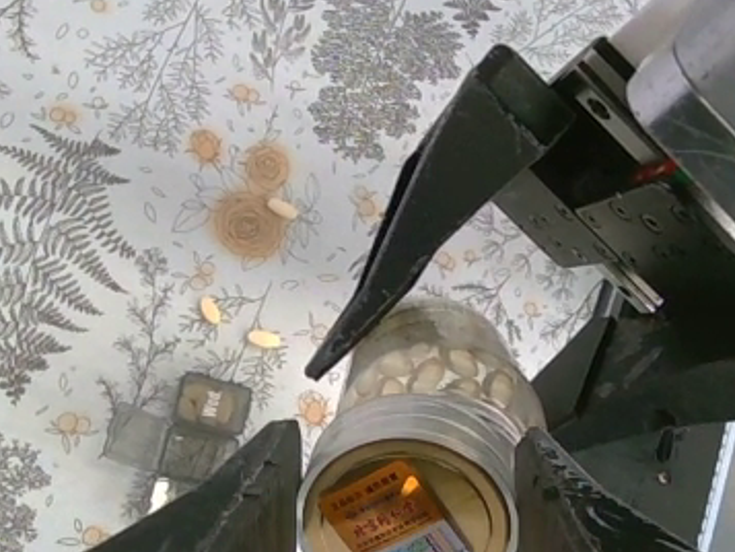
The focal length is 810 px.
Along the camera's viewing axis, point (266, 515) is 9.4 centimetres out.
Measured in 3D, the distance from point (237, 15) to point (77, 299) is 21.5 centimetres.
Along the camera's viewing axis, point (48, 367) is 43.6 centimetres out.
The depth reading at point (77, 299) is 45.1 centimetres.
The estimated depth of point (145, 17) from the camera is 51.6 centimetres.
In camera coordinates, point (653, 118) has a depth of 11.4 centimetres.
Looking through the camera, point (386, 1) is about 57.9 centimetres away.
